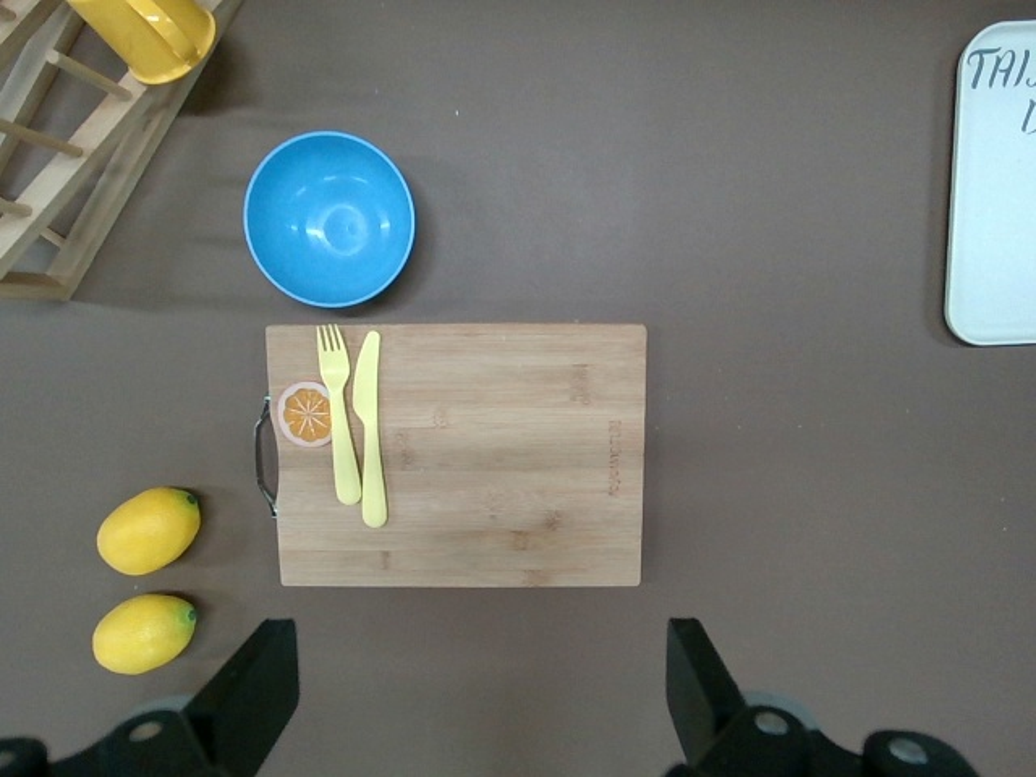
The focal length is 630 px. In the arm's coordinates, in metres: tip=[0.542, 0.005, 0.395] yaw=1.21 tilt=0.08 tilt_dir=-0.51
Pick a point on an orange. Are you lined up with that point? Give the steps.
Orange: pixel (303, 405)
Spot straight below the gripper: (516, 393)
Error right in the picture ≈ -0.187 m
Error up in the picture ≈ -0.008 m
Picture right, in the arm's axes = (cos(yaw), sin(yaw)) = (cos(1.21), sin(1.21)) = (0.353, 0.936)
Picture up, in the arm's axes = (-sin(yaw), cos(yaw)) = (-0.936, 0.353)
Move = error right × picture right + error up × picture up = -0.187 × (0.353, 0.936) + (-0.008) × (-0.936, 0.353) = (-0.059, -0.178) m
Goal = tip + move = (0.542, 0.005) + (-0.059, -0.178) = (0.483, -0.173) m
Distance to move = √((-0.059)² + (-0.178)²) = 0.188 m
Lined up (within 0.02 m)? 0.188 ≥ 0.02, so no
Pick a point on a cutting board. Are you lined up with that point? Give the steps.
Cutting board: pixel (512, 421)
Spot straight below the gripper: (516, 393)
Error right in the picture ≈ -0.004 m
Error up in the picture ≈ -0.025 m
Picture right, in the arm's axes = (cos(yaw), sin(yaw)) = (cos(1.21), sin(1.21)) = (0.353, 0.936)
Picture up, in the arm's axes = (-sin(yaw), cos(yaw)) = (-0.936, 0.353)
Move = error right × picture right + error up × picture up = -0.004 × (0.353, 0.936) + (-0.025) × (-0.936, 0.353) = (0.022, -0.013) m
Goal = tip + move = (0.542, 0.005) + (0.022, -0.013) = (0.564, -0.008) m
Distance to move = √(0.022² + (-0.013)²) = 0.026 m
Lined up (within 0.02 m)? 0.026 ≥ 0.02, so no
